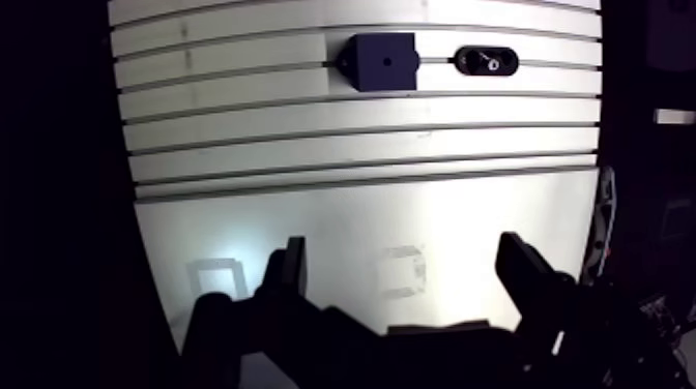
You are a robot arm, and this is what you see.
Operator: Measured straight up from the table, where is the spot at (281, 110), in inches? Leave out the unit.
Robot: 0.0
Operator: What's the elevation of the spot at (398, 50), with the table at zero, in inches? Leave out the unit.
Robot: 2.8
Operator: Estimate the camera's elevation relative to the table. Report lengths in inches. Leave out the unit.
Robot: 22.4
